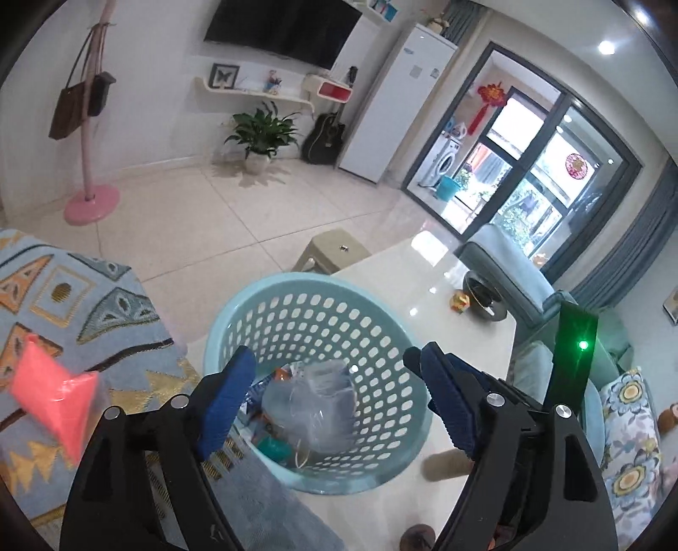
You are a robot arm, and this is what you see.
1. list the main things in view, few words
Laundry-style basket, pink packet, patterned throw, TV, guitar, plant, fridge, sofa
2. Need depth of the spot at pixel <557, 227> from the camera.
~9.1 feet
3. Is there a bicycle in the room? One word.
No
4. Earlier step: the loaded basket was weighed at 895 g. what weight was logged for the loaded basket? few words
895 g
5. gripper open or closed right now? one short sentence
The gripper is open.
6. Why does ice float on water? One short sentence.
Ice is less dense than liquid water.
